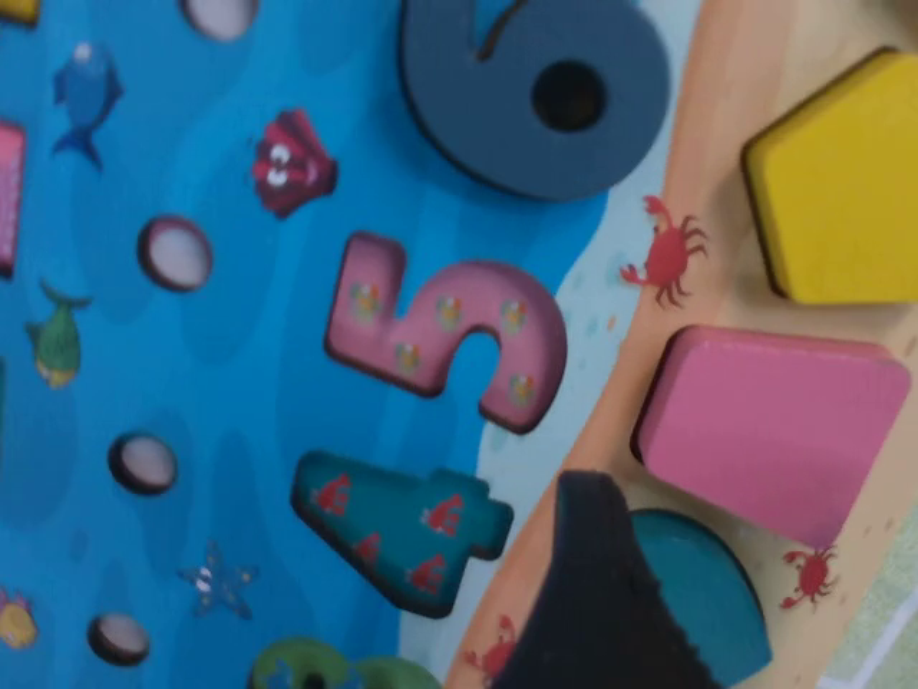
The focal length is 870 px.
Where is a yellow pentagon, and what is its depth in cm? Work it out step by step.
Location: (846, 180)
Opposite edges: (829, 82), (829, 303)
Span in pixels = 303 - 82 = 221 px
True span ≈ 3.1 cm
Depth = focal length * true span / span in pixels = 870 * 3.1 / 221 = 12.2 cm
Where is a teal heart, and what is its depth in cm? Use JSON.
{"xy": [690, 596], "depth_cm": 15.1}
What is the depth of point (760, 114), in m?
0.127
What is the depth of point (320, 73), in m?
0.132
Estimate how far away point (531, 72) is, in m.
0.121
